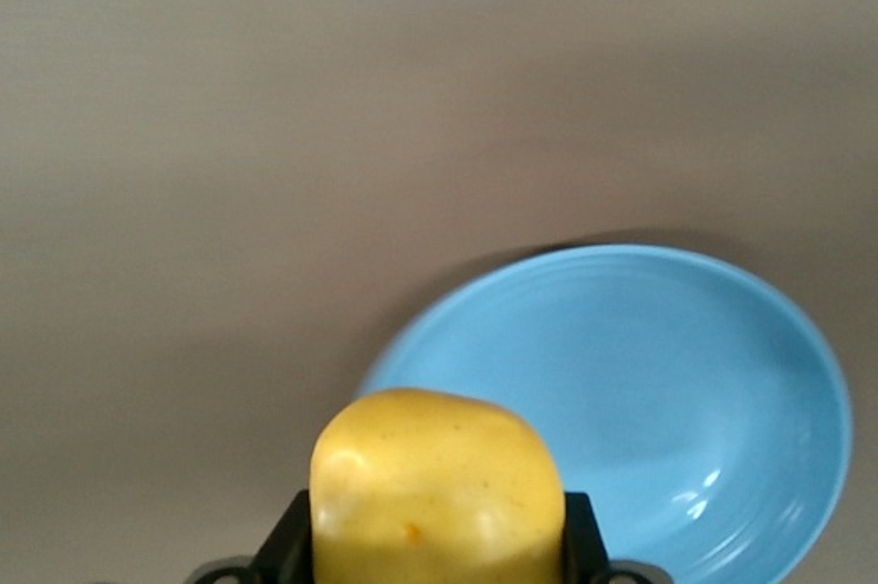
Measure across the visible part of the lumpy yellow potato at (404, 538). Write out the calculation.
Actual size ≈ 5.0 cm
Edges: (313, 538), (559, 538)
Apparent size = 559 - 313 = 246 px
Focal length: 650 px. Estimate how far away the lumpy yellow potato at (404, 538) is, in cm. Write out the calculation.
Distance = focal length × actual size / apparent size = 650 × 5.0 / 246 = 13.2 cm
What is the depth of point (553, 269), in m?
0.245
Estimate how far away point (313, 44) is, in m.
0.223
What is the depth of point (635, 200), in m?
0.246
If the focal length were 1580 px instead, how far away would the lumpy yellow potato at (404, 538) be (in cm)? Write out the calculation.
Distance = focal length × actual size / apparent size = 1580 × 5.0 / 246 = 32.1 cm
